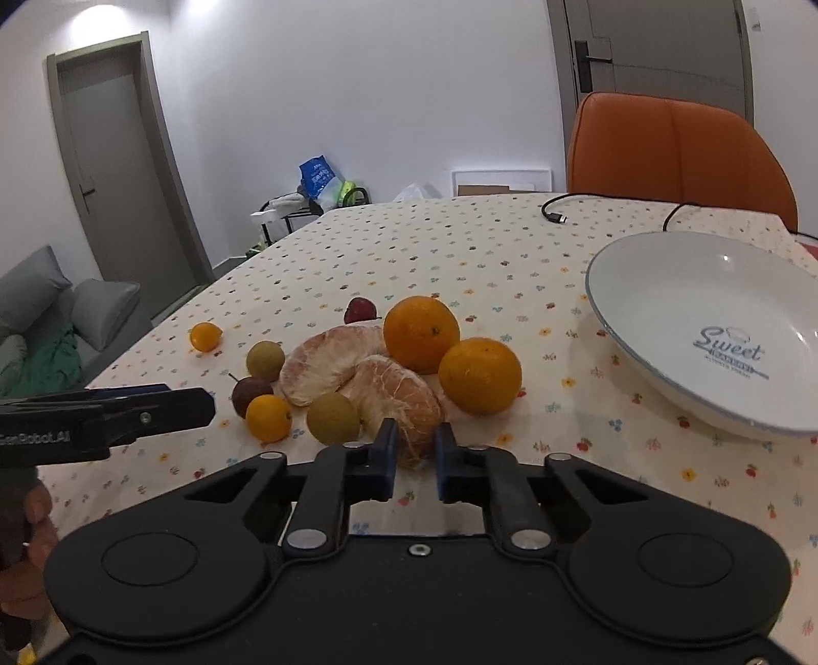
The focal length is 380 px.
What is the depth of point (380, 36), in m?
1.38
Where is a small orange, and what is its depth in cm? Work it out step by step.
Pixel: (481, 372)
Edge pixels: (453, 347), (510, 404)
Apparent size = sqrt((510 - 453)^2 + (404 - 347)^2) = 81 px
True size: about 3.9 cm
Depth = focal length * true size / apparent size = 380 * 3.9 / 81 = 18.3 cm
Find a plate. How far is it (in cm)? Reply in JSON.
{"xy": [714, 317], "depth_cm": 20.4}
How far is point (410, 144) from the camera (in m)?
1.68
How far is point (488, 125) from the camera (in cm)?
149.3
